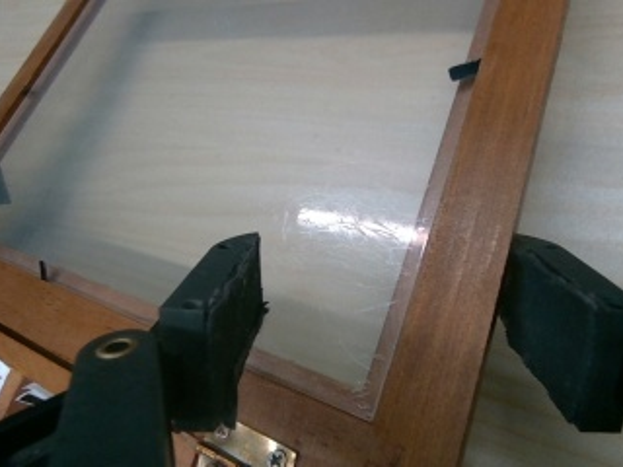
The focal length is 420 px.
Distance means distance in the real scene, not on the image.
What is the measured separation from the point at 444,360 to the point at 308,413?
28mm

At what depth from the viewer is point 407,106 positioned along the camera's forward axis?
0.546 feet

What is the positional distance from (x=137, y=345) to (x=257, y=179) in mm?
129

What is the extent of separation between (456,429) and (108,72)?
0.945 ft

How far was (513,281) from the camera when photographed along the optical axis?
3.31 inches

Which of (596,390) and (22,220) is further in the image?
(22,220)

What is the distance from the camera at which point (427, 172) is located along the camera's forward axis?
153 mm

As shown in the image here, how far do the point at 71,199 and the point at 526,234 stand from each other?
0.234 m

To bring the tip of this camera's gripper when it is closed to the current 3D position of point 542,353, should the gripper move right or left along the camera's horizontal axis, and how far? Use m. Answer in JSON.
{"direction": "right", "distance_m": 0.025}

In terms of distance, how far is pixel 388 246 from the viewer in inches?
5.94

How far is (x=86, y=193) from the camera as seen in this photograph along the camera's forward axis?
9.54 inches

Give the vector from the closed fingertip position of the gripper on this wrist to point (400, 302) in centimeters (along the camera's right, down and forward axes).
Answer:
(1.0, 1.5, 1.8)

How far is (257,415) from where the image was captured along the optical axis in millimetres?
85

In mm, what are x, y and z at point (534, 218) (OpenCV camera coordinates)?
(72, -5, 131)

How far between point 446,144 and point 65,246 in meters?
0.203

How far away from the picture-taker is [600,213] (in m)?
0.122

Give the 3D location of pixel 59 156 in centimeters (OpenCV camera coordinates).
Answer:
(-15.2, -4.7, 26.8)

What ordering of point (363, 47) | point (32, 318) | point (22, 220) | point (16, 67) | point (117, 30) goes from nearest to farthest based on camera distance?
point (32, 318) < point (363, 47) < point (22, 220) < point (117, 30) < point (16, 67)

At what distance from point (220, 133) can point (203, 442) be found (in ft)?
0.507

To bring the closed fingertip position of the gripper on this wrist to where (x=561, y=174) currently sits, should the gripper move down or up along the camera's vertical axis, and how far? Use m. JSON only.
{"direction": "up", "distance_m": 0.026}

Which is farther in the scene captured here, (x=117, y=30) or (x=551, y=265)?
(x=117, y=30)

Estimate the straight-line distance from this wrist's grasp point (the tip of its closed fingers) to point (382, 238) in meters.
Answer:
0.043

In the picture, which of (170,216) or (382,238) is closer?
(382,238)

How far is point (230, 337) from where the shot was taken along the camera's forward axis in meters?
0.077

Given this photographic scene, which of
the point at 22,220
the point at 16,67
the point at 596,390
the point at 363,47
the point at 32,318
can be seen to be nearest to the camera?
the point at 596,390

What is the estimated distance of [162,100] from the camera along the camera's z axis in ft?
0.788

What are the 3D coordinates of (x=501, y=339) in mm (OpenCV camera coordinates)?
(54, 30, 117)
